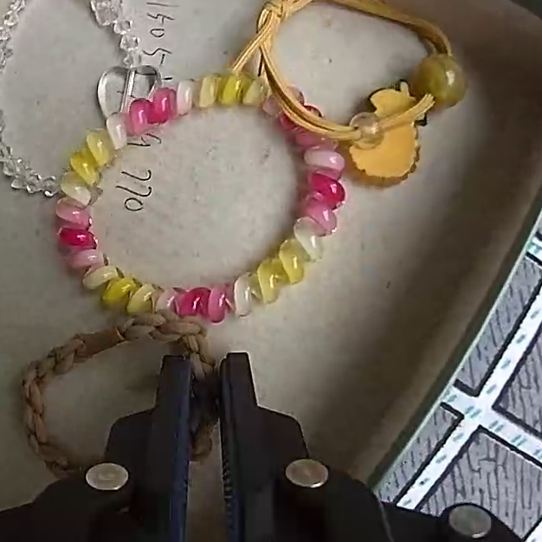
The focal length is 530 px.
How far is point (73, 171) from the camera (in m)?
0.147
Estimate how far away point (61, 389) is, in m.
0.143
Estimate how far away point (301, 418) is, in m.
0.124
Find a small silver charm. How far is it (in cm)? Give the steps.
Position in the image: (119, 83)
Opposite edges: (97, 101), (153, 66)
Size in the image = sqrt((153 - 97)^2 + (101 - 66)^2) = 66 px
True size: about 1.9 cm
Distance from the camera = focal length * true size / size in the image = 530 * 1.9 / 66 = 15.3 cm
